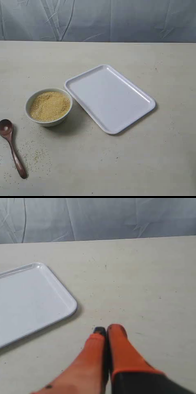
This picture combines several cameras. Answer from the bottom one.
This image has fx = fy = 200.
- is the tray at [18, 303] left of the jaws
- Yes
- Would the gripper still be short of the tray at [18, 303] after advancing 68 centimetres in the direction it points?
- No
